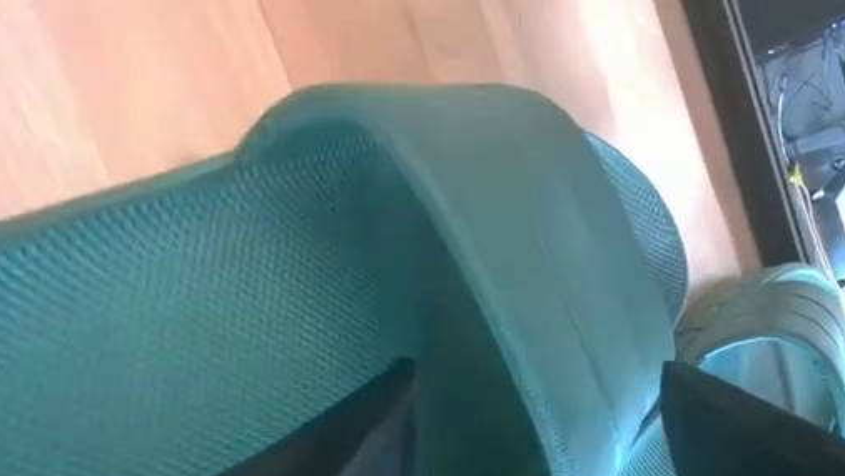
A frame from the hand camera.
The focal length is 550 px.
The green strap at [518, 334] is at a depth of 0.091 m.
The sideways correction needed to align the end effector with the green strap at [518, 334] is 0.008 m left.
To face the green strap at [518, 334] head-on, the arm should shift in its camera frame up.
